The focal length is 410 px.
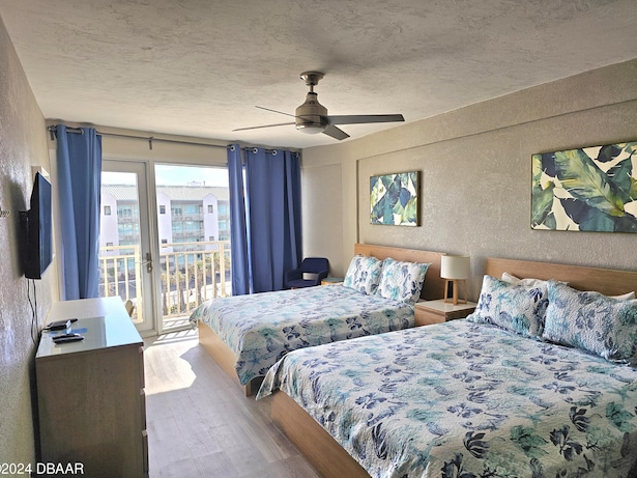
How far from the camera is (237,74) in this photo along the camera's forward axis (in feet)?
9.37

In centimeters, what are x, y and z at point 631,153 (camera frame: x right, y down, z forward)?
(205, -56, 270)

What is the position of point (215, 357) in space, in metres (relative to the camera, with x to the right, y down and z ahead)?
(-1.03, 1.19, 4.17)

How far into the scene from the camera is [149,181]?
5008 mm

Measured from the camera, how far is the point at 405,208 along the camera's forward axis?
463 cm

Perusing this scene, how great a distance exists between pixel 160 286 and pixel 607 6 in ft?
16.0

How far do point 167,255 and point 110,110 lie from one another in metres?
2.18

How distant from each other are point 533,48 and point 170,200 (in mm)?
4290

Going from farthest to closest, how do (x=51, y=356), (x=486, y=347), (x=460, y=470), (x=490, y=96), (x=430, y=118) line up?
(x=430, y=118) → (x=490, y=96) → (x=486, y=347) → (x=51, y=356) → (x=460, y=470)

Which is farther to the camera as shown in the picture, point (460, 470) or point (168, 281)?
point (168, 281)

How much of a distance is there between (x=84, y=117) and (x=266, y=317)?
9.04 feet

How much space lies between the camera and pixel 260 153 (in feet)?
18.9

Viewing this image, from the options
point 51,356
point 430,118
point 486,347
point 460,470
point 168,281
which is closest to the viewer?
point 460,470

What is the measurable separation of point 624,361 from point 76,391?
3066 mm

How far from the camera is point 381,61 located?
2.63 metres

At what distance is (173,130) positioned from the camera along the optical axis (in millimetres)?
4784

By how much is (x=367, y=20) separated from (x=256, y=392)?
9.35 feet

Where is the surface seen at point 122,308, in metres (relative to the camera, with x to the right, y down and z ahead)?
(-1.53, 0.54, 3.23)

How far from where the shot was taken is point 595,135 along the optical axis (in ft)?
9.59

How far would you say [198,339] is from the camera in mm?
4905

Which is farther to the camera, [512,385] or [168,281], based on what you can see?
[168,281]

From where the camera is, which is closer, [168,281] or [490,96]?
[490,96]

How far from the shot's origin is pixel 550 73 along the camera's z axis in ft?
9.54
